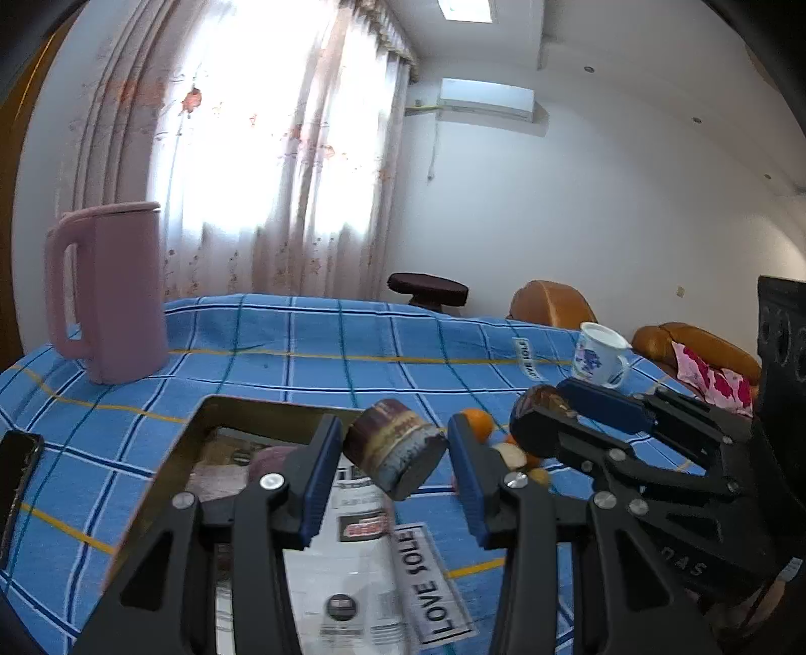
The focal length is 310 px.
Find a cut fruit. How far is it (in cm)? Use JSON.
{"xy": [396, 456], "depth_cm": 10.6}
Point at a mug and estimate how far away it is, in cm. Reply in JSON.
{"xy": [600, 355], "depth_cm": 43.7}
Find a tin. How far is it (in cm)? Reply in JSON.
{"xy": [172, 479], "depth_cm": 15.8}
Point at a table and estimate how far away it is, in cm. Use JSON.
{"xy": [313, 338], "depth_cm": 43.1}
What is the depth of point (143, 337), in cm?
28.7
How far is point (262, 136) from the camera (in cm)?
100.3
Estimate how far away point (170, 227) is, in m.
0.767
